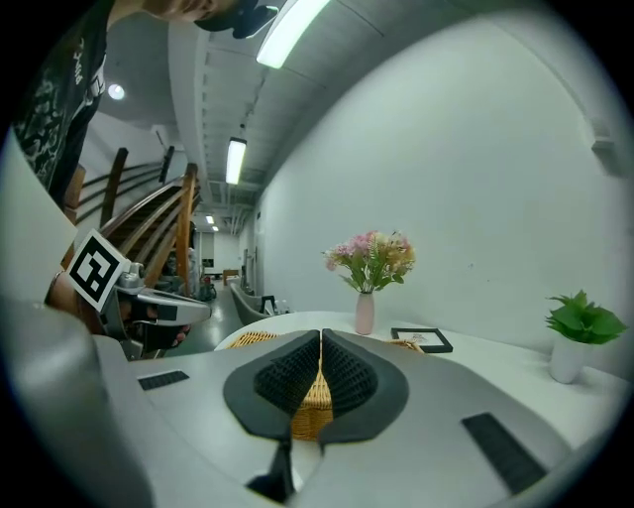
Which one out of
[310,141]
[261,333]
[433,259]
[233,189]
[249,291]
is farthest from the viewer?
[249,291]

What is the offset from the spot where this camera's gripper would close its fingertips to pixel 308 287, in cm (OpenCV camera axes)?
(-9.6, 19.0, 106.7)

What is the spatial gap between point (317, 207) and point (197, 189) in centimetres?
332.1

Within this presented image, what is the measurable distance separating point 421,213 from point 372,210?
0.764ft

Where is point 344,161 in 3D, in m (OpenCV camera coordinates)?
(0.140, -0.590, 0.835)

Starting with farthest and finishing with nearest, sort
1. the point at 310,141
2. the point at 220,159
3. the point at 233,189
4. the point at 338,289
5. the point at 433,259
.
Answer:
the point at 233,189
the point at 220,159
the point at 310,141
the point at 338,289
the point at 433,259

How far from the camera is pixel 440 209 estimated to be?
42.3 centimetres

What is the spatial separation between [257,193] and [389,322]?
4.054 metres

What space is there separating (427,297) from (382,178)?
1.749 feet

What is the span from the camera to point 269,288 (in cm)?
223.0

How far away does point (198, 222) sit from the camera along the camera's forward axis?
374.8 centimetres

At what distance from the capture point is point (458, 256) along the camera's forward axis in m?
0.379

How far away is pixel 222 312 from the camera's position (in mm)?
2346

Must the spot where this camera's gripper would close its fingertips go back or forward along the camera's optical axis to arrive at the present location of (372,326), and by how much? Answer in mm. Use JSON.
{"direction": "forward", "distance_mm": 324}

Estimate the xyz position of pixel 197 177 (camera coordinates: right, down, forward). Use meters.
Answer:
(-2.475, -1.588, 2.293)

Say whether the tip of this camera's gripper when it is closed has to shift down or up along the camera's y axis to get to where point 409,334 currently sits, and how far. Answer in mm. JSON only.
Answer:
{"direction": "down", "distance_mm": 181}

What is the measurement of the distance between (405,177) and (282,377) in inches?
27.47

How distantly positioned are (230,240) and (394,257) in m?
5.093

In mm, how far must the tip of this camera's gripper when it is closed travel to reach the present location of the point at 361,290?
368

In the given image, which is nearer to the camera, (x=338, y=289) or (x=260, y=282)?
(x=338, y=289)

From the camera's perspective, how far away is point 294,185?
1.479 metres

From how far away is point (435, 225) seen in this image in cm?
44.1

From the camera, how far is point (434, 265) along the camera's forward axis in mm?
444

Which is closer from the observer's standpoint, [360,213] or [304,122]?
[360,213]

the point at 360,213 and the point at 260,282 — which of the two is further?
the point at 260,282

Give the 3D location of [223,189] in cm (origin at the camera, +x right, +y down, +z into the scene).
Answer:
(-229.7, -158.2, 298.2)

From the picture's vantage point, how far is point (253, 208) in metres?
3.929
